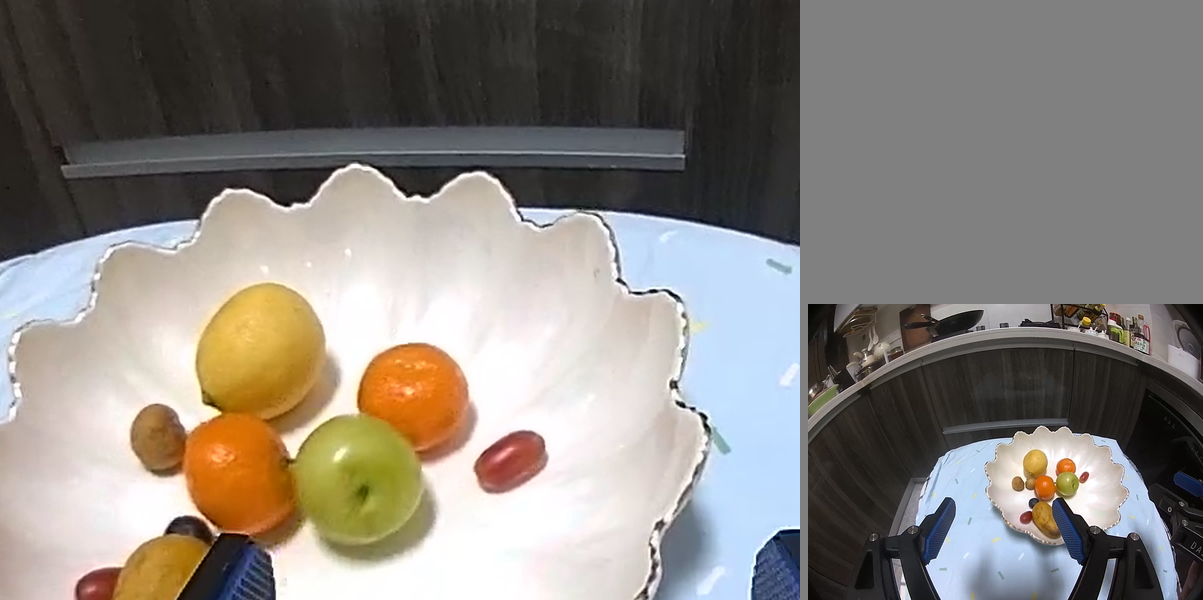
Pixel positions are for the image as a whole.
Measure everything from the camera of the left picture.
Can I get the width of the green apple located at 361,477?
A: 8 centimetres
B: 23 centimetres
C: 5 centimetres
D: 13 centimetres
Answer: C
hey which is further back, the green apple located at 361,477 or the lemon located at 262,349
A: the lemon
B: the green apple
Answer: A
